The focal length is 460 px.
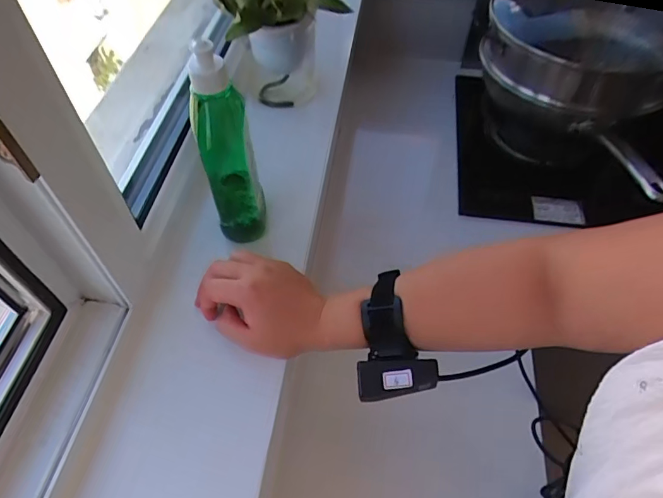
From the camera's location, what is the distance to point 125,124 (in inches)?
26.32

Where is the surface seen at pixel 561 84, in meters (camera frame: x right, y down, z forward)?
(0.339, -0.242, 0.673)

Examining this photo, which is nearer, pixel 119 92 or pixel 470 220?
pixel 119 92

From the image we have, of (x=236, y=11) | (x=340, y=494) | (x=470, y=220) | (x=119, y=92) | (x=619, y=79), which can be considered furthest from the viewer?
(x=470, y=220)

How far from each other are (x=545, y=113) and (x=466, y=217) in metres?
0.203

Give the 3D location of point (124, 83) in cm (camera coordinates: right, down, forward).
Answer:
(-33.0, -26.3, 72.7)

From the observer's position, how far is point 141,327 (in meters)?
0.516

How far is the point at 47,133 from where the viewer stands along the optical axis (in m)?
0.305

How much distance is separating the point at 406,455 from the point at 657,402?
1.359ft

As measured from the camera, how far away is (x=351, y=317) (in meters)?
0.408

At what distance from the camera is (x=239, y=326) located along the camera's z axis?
406 millimetres

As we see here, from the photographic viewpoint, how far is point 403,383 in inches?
15.32

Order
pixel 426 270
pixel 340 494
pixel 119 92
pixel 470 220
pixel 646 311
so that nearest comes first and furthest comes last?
1. pixel 646 311
2. pixel 426 270
3. pixel 340 494
4. pixel 119 92
5. pixel 470 220

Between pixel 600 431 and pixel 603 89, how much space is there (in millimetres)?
560

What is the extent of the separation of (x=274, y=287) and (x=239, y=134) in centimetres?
13.9

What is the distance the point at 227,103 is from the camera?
38.6 centimetres

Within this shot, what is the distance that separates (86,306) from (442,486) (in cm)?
47.2

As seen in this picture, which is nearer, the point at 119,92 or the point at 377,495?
the point at 377,495

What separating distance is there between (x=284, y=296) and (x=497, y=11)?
0.577 metres

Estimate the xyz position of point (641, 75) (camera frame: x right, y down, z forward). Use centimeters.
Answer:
(43.6, -24.4, 64.4)

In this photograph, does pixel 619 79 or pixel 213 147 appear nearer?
pixel 213 147

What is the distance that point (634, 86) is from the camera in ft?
2.118

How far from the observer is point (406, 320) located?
392 millimetres
